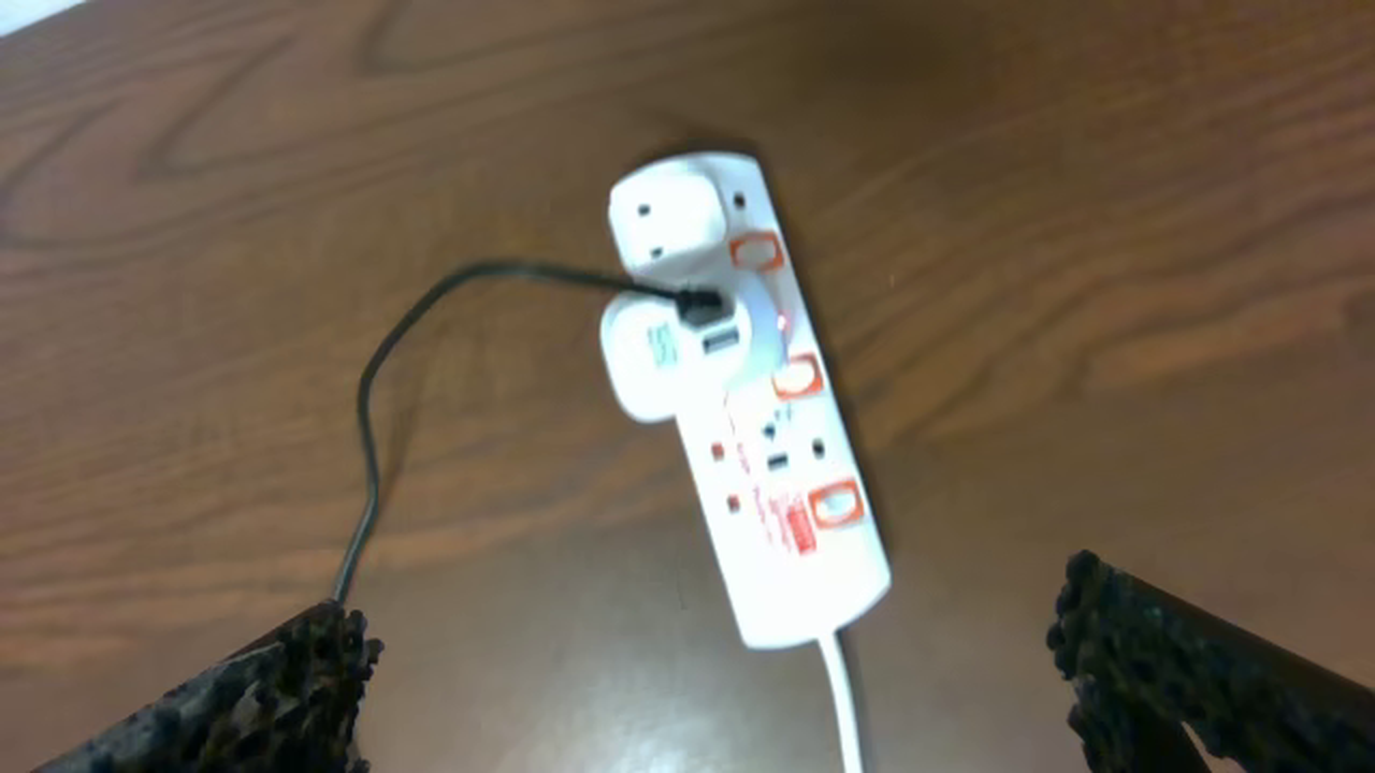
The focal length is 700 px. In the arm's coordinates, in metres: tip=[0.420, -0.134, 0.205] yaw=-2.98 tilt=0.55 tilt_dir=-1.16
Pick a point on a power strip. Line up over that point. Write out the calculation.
Power strip: at (727, 374)
Spot straight below the gripper: (754, 517)
Offset right in the image ~ -0.008 m
Offset up in the image ~ 0.055 m
Image right, in the arm's axes = (cos(yaw), sin(yaw)) = (cos(-2.98), sin(-2.98)) = (-0.987, -0.161)
Image up, in the arm's axes = (-sin(yaw), cos(yaw)) = (0.161, -0.987)
Move = offset right * image right + offset up * image up = -0.008 * (-0.987, -0.161) + 0.055 * (0.161, -0.987) = (0.017, -0.053) m
Goal = tip + move = (0.420, -0.134) + (0.017, -0.053) = (0.437, -0.187) m
Distance to move = sqrt(0.017**2 + (-0.053)**2) = 0.056 m
Already lined up (within 0.02 m)? 0.056 >= 0.02, so no
